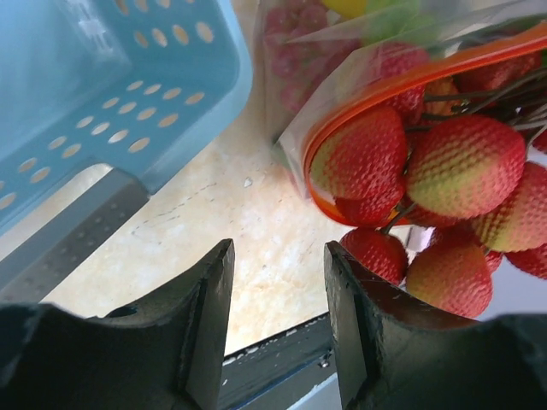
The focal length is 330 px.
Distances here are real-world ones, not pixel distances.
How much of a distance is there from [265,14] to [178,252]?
0.589 ft

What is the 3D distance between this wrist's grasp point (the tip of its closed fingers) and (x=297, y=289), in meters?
0.24

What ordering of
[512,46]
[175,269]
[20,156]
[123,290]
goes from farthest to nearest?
[175,269] > [123,290] > [20,156] > [512,46]

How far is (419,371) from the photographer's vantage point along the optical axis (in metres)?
0.06

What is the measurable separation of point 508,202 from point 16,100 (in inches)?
8.58

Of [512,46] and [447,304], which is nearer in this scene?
[512,46]

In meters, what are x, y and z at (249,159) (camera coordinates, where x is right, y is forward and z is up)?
(-0.023, 0.263, 0.036)

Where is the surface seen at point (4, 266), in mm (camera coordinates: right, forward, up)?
(-79, 95, -18)

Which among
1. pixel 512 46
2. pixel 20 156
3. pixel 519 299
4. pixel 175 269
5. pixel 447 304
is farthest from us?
pixel 519 299

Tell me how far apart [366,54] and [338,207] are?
0.08 m

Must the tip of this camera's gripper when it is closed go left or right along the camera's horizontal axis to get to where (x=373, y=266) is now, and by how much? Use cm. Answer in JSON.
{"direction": "right", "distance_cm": 5.2}

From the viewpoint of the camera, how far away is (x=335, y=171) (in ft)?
0.52

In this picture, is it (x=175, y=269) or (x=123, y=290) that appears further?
(x=175, y=269)

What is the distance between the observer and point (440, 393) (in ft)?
0.16

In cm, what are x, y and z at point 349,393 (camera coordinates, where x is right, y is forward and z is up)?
(2.1, 9.7, -5.5)

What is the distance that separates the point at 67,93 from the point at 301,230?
239 mm

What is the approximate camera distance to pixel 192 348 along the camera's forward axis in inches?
3.17

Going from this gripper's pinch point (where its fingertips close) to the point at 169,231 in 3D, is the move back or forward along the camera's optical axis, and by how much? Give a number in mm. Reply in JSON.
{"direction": "forward", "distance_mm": 77}

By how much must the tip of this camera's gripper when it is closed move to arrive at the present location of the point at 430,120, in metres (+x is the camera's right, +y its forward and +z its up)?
(0.074, 0.013, 0.061)

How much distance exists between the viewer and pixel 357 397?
0.282ft

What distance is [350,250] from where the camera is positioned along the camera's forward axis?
0.19 m

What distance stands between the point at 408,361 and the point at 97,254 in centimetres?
18.7

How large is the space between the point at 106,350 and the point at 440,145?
13.5cm

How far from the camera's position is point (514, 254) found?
168mm

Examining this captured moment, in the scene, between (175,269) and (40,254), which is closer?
(40,254)

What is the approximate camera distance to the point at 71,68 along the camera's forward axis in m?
0.15

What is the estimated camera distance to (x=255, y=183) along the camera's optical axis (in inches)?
10.86
